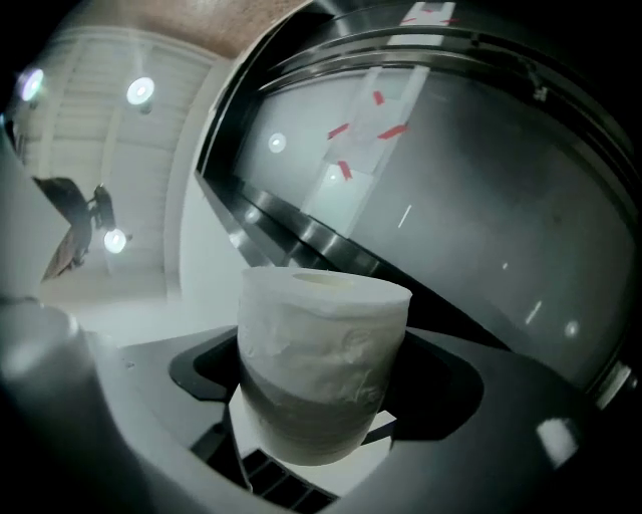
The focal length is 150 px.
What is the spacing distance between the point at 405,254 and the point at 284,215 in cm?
51.8

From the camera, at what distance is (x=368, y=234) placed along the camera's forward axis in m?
0.450

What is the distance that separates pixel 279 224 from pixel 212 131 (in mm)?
1719

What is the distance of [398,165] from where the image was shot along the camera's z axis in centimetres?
37.9

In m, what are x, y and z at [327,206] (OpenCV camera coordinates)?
(0.023, -0.179, 0.539)

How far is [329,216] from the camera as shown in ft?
1.753

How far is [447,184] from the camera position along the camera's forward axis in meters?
0.303

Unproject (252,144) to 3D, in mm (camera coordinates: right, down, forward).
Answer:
(-517, -836, 931)

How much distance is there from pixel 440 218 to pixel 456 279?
0.161 meters

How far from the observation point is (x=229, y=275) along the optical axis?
0.673 m

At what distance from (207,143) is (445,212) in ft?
7.299

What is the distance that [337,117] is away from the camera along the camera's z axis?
0.496m

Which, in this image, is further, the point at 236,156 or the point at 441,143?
the point at 236,156

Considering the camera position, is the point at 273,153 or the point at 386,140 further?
the point at 273,153

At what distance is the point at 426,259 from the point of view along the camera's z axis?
35.2 centimetres

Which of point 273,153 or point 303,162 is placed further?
point 273,153

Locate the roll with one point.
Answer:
[323,352]

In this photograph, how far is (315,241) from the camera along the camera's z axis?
55.8 centimetres
